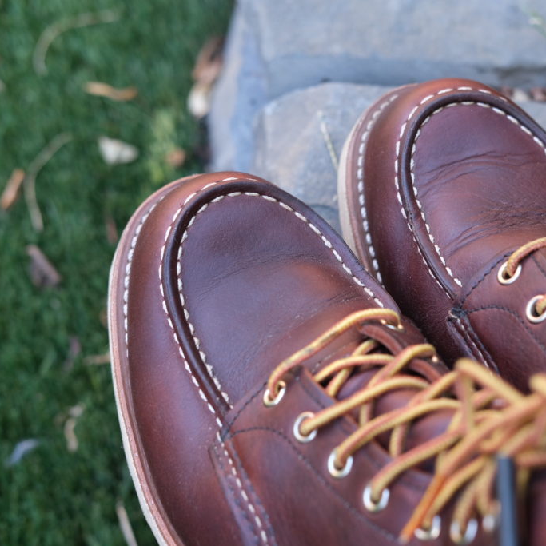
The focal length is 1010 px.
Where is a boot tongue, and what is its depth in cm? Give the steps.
Location: (400, 395)
Endpoints: (376, 324), (430, 468)
Size in the image = sqrt((430 - 376)^2 + (468 - 324)^2) = 154 px
Physical size: about 5.8 cm
Distance = focal length * physical size / size in the image = 1010 * 5.8 / 154 = 38.0 cm
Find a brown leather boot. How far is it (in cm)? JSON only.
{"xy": [473, 221], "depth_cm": 43.2}
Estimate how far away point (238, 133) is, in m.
0.57
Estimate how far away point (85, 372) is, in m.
0.52
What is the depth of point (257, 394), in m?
0.38
